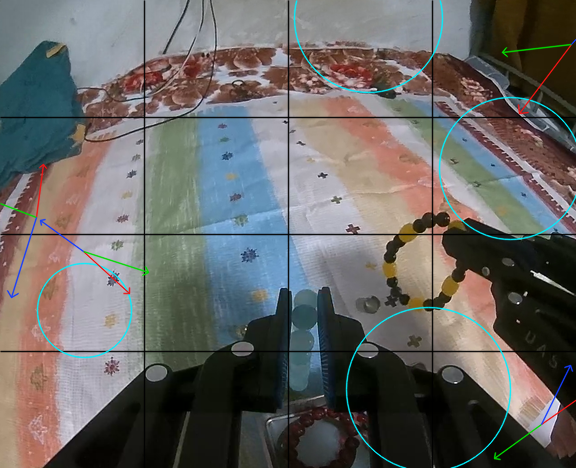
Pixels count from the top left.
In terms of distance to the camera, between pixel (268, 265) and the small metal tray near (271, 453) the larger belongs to pixel (268, 265).
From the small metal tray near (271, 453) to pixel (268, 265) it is twenty-two centimetres.
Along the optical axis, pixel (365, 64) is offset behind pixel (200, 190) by thirty-seven centimetres.
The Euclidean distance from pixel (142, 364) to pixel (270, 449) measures sixteen centimetres.
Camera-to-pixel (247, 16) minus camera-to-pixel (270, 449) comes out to fifty-two centimetres.
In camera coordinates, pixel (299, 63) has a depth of seventy-eight centimetres.
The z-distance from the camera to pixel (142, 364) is twenty-four centimetres.
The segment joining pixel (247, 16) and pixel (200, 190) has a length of seventy-two centimetres.
